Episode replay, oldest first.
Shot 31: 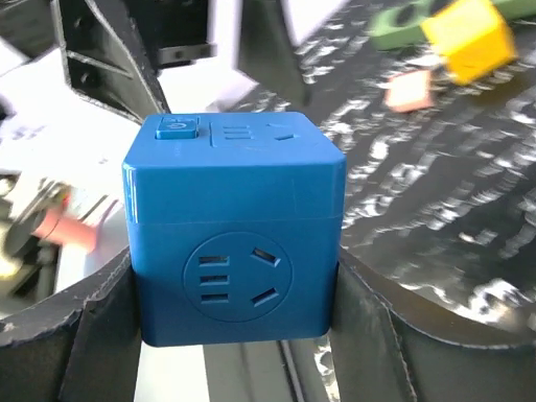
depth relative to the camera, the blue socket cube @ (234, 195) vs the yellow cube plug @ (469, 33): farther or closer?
closer

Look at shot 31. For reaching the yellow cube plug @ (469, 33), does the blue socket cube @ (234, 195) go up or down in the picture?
up

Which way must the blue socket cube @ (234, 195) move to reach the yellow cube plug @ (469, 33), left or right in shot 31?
right

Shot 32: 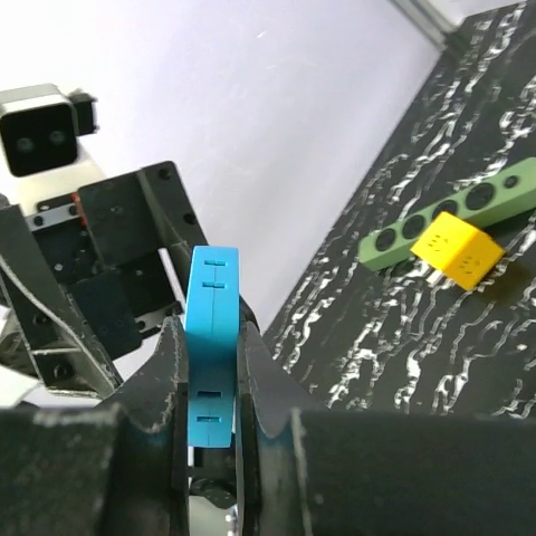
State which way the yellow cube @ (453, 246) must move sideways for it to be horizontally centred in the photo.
left

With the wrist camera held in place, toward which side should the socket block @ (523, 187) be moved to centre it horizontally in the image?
left

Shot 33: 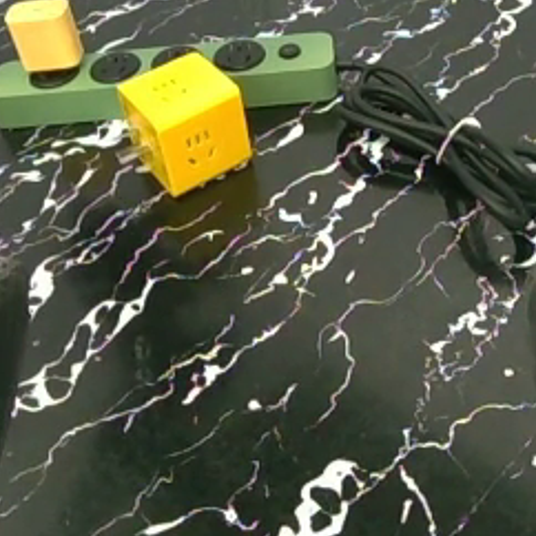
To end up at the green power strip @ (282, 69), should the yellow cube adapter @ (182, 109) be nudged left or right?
right

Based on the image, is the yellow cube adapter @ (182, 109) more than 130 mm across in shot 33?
no

